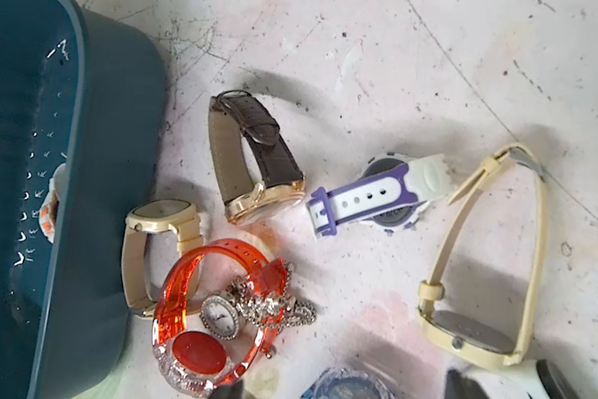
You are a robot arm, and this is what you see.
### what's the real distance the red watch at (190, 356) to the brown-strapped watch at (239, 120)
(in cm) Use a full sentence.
The distance from the red watch at (190, 356) to the brown-strapped watch at (239, 120) is 11.6 centimeters.

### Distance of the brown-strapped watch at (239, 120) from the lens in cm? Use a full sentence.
From the look of it, the brown-strapped watch at (239, 120) is 24.3 centimeters from the camera.

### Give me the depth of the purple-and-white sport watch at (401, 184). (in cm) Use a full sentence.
The purple-and-white sport watch at (401, 184) lies at roughly 19.5 centimeters from the camera.

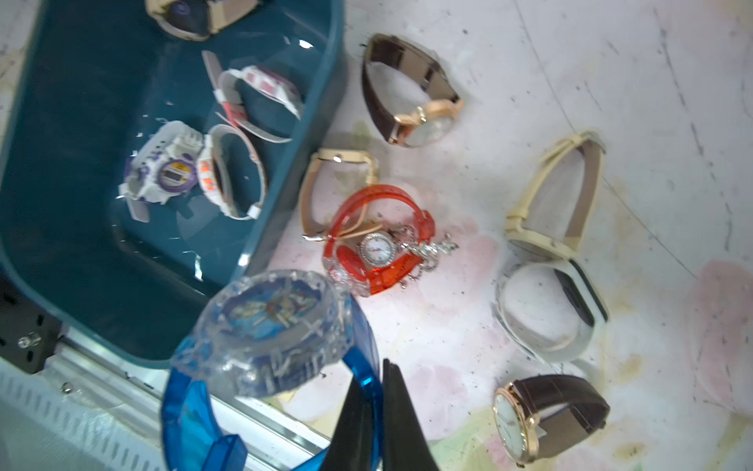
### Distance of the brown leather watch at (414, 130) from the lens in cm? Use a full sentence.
From the look of it, the brown leather watch at (414, 130) is 15.6 centimeters from the camera.

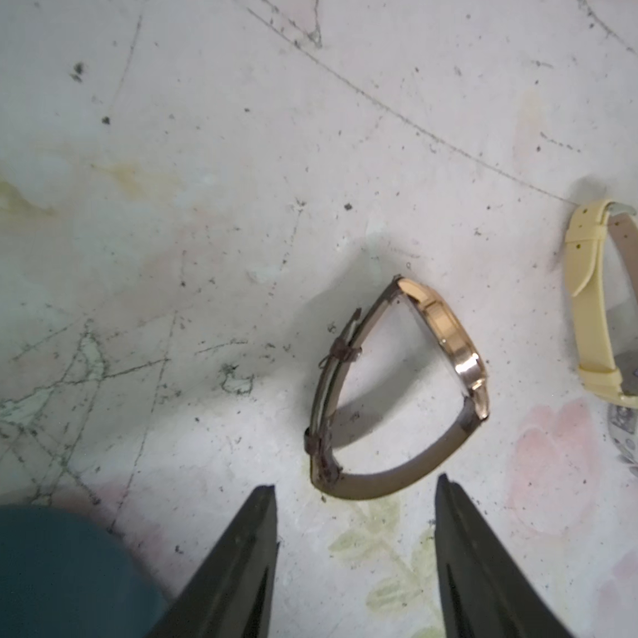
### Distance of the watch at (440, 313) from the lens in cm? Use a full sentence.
From the look of it, the watch at (440, 313) is 13.2 centimeters from the camera.

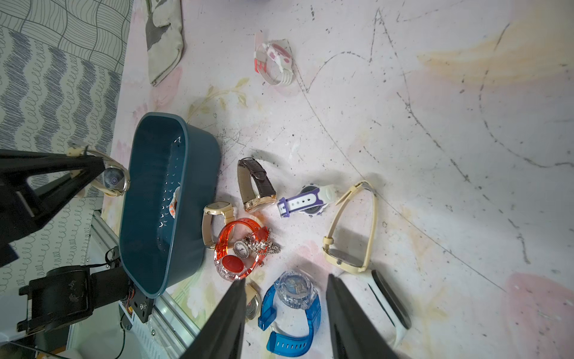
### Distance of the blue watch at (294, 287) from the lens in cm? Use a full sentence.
From the look of it, the blue watch at (294, 287) is 20.6 centimeters from the camera.

